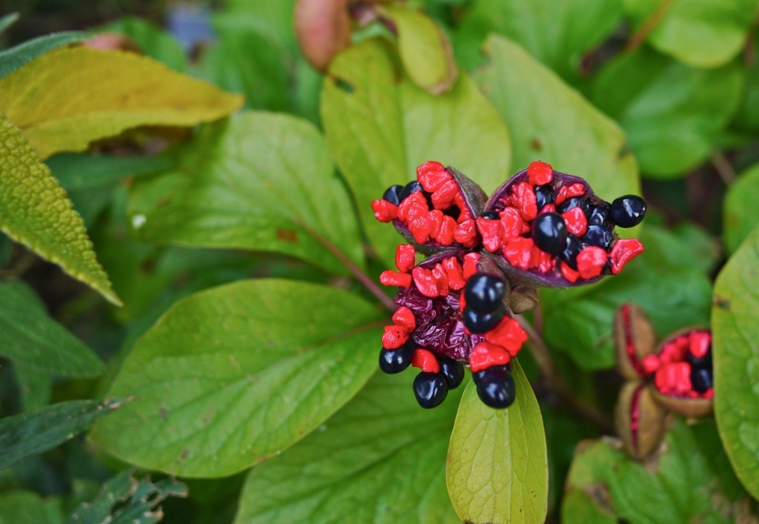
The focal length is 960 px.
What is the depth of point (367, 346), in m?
0.32
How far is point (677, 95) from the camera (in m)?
0.41
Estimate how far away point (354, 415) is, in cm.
32.6
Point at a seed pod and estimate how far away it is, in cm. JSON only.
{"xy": [639, 420], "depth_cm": 30.8}
